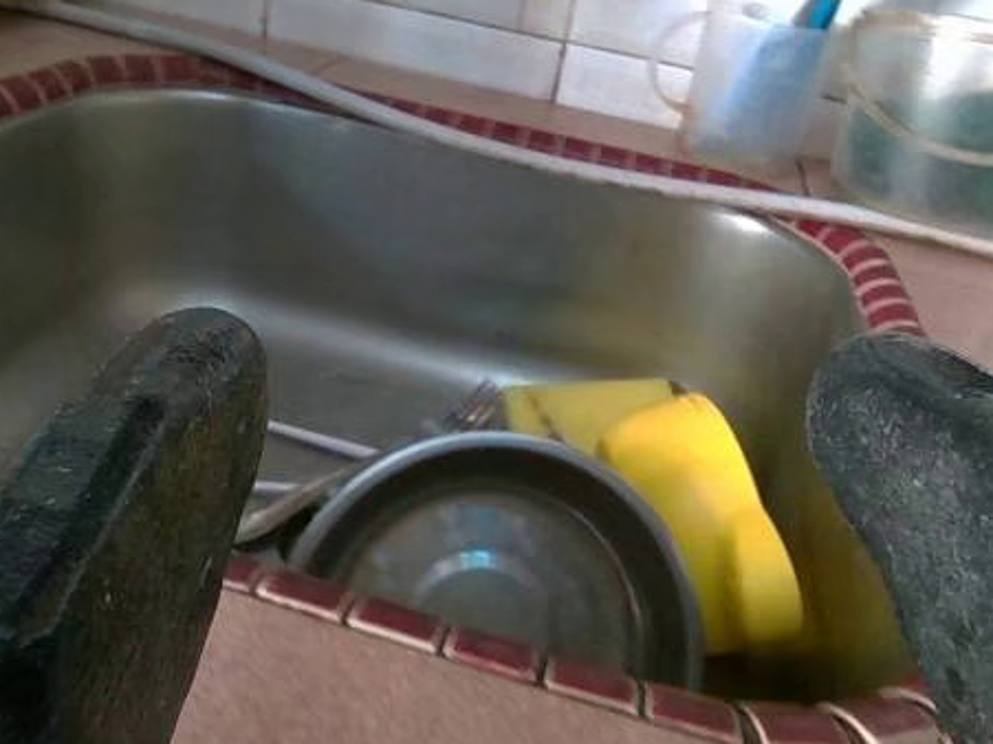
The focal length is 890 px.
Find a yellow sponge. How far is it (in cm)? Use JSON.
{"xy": [677, 447], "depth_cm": 35.0}
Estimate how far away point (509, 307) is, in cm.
50.3
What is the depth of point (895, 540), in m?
0.084
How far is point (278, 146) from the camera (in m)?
0.492
